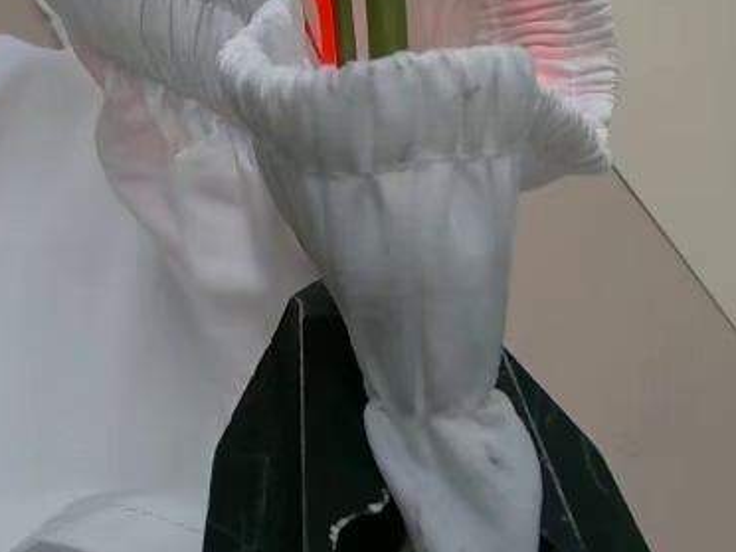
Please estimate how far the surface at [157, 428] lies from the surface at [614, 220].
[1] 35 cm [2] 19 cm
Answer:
[2] 19 cm
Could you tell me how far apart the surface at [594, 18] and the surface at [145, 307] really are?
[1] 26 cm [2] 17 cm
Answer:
[2] 17 cm
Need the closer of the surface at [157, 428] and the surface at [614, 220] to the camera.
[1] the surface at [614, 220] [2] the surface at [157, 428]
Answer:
[2] the surface at [157, 428]
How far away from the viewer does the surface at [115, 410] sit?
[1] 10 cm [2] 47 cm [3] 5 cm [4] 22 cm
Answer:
[4] 22 cm
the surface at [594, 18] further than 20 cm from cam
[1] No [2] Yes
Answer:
[1] No
